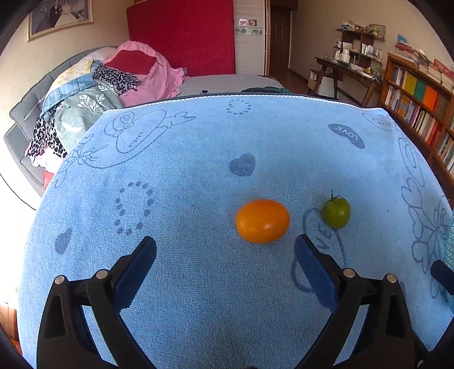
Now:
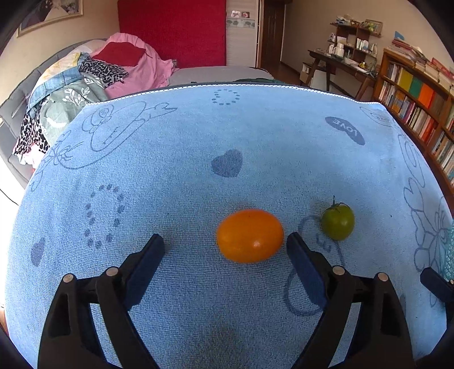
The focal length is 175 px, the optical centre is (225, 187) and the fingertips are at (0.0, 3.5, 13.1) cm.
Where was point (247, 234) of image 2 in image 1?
[259, 218]
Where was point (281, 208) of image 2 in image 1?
[288, 201]
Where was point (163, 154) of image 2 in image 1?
[186, 156]
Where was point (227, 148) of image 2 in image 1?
[242, 152]
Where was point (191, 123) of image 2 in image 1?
[210, 130]
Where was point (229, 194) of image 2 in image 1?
[244, 189]
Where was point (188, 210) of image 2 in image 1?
[210, 202]
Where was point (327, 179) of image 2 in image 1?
[328, 177]
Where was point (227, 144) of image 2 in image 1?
[242, 148]
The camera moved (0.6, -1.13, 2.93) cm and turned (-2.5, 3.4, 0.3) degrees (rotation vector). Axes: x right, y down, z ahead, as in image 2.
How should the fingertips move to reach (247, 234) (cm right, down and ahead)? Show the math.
Match in image 1: (259, 218)
Lens distortion: small
Corrected for the turn = (259, 218) rotated by (2.5, -3.4, -0.3) degrees = (248, 210)
Disparity in y = 210 - 234 = -24 px
Pixels from centre = 210 - 187 = 23 px
Depth = (focal length · move down - pixels from centre · move ahead) / disparity = (175 · (-1.13) - 23 · 2.93) / (-24) = (-197.75 - 67.39) / (-24) = -265.14 / (-24) = 11.0 cm
Right of the camera = (x - centre x) · depth / focal length = (247 - 225) · 11.0 / 175 = 1.4 cm
Down from the camera = (y - centre y) · depth / focal length = (234 - 187) · 11.0 / 175 = 3.0 cm
Offset = (right, down, depth) - fingertips = (1.4, 3.0, 11.0) - (0.0, 3.5, 13.1) = (1.4, -0.5, -2.1) cm
Would the fingertips close on that exact spot? yes
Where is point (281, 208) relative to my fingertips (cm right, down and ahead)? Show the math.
Match in image 1: (288, 201)
Lens distortion: small
Corrected for the turn = (288, 201) rotated by (2.5, -3.4, -0.3) degrees = (276, 193)
Disparity in y = 193 - 208 = -15 px
Pixels from centre = 193 - 187 = 6 px
Depth = (focal length · move down - pixels from centre · move ahead) / disparity = (175 · (-1.13) - 6 · 2.93) / (-15) = (-197.75 - 17.58) / (-15) = -215.33 / (-15) = 14.4 cm
Right of the camera ≈ 4.8 cm
Down from the camera ≈ 1.8 cm
Offset = (right, down, depth) - fingertips = (4.8, 1.8, 14.4) - (0.0, 3.5, 13.1) = (4.8, -1.7, 1.3) cm
Would the fingertips close on that exact spot? no
